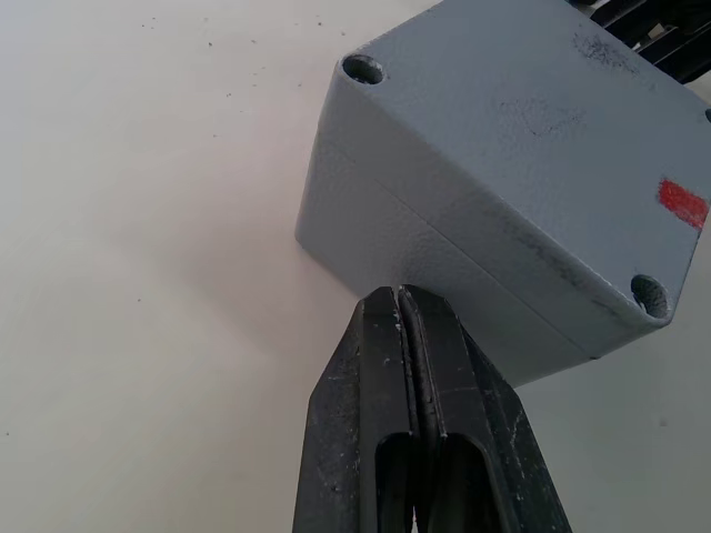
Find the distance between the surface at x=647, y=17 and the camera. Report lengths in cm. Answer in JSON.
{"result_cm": 13.9}

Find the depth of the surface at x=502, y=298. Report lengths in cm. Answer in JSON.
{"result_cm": 8.1}

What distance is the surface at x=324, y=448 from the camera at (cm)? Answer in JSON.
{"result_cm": 5.7}

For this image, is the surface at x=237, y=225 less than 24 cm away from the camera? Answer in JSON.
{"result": true}

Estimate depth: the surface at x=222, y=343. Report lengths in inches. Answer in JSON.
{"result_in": 4.1}

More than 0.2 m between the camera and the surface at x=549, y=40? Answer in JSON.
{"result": false}

